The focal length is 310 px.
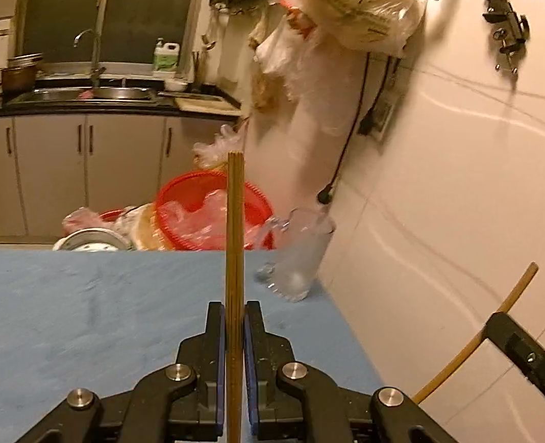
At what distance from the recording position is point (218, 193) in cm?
87.5

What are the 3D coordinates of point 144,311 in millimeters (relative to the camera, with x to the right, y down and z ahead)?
(-192, 137, 432)

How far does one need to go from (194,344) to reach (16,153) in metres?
1.55

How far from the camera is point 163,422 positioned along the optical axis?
0.06 metres

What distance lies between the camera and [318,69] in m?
0.62

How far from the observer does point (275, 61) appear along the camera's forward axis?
2.821ft

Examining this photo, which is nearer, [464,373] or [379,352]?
[464,373]

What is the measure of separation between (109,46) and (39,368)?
6.151 ft

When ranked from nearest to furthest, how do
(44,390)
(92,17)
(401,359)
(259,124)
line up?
(44,390) → (401,359) → (259,124) → (92,17)

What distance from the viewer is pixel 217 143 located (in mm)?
1214

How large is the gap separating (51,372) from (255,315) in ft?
1.18

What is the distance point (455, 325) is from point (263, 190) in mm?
847

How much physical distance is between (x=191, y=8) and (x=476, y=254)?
1.93m

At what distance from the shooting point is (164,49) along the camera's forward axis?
1579mm

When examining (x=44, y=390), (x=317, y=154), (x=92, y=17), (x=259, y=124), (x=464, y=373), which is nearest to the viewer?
(x=44, y=390)

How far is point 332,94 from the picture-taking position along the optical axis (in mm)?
642

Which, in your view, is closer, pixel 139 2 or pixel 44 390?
pixel 44 390

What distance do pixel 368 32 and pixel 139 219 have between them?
2.444ft

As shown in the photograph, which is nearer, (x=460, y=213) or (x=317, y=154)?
(x=460, y=213)

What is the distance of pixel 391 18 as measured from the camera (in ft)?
1.39

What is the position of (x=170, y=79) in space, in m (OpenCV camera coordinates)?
(-0.552, -0.809, 1.572)

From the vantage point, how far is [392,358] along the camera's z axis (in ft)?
1.80

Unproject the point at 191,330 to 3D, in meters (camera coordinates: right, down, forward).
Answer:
(-0.116, 0.162, 0.430)
